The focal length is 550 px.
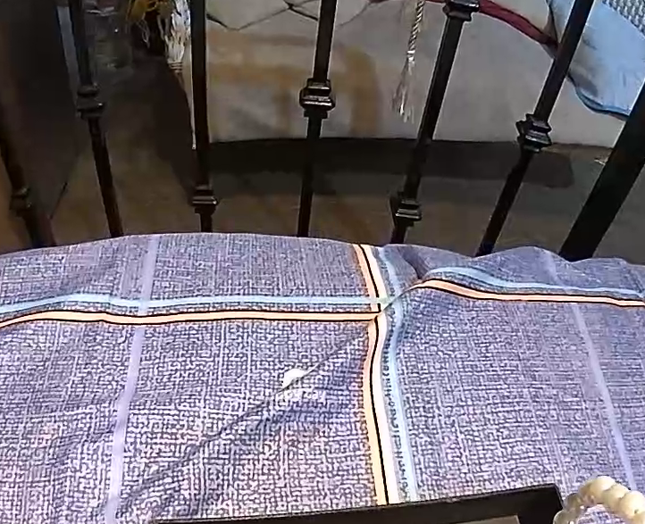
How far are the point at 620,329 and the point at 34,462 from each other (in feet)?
1.31

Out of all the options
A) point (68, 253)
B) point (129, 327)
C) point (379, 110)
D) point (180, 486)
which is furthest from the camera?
point (379, 110)

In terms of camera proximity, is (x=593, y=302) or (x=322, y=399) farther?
(x=593, y=302)

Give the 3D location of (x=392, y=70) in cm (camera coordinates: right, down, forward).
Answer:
(12.8, -36.2, 97.7)

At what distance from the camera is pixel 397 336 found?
32.7 cm

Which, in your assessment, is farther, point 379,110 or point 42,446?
point 379,110

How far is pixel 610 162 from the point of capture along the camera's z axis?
0.57 m

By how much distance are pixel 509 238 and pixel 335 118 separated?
522 millimetres

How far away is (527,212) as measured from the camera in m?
1.32

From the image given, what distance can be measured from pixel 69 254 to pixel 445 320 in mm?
257

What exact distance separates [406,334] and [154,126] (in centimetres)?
124.5

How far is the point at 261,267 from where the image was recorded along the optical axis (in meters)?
0.38

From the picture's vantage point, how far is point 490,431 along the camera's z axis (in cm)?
30.1

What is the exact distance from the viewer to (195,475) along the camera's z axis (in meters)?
0.26

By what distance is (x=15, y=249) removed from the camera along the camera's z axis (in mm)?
648

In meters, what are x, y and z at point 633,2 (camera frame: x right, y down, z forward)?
(0.788, -0.740, 1.158)

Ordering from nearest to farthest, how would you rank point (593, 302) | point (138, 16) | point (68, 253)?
point (68, 253) < point (593, 302) < point (138, 16)

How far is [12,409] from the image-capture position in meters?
0.27

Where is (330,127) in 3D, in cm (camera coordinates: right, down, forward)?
(1.7, -25.7, 101.7)

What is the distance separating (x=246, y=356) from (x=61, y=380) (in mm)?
112

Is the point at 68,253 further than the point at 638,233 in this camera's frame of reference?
No

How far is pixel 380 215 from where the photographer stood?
4.120 ft

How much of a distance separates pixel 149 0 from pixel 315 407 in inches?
33.58
